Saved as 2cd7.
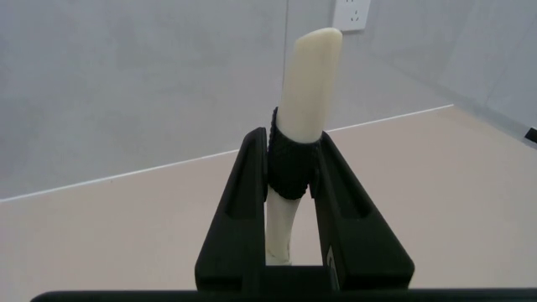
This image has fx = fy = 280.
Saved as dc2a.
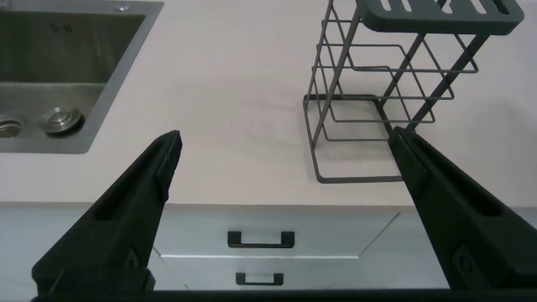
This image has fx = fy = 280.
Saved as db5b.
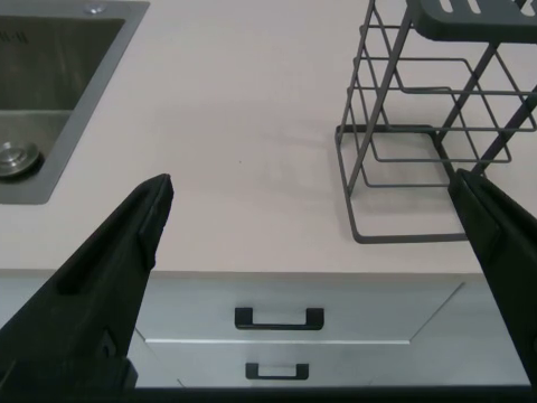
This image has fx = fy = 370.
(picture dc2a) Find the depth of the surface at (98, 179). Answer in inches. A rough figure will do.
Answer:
about 14 in
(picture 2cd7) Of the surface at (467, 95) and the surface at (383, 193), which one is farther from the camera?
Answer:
the surface at (467, 95)
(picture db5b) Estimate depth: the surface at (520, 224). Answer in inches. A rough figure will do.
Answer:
about 4 in
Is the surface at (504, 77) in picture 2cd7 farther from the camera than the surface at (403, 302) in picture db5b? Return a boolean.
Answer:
true
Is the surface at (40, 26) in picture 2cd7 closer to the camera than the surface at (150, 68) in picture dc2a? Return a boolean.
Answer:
true
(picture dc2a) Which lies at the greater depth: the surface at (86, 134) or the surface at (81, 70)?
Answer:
the surface at (81, 70)
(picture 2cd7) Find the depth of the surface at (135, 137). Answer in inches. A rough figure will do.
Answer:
about 20 in
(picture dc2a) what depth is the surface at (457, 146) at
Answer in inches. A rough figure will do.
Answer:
about 16 in
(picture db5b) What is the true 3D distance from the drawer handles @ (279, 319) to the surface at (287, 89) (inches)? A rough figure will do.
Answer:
about 12 in
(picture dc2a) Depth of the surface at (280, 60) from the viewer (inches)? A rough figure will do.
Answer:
about 21 in
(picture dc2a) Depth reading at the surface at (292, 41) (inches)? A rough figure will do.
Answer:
about 22 in
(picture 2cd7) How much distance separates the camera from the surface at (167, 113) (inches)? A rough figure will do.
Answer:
about 20 in
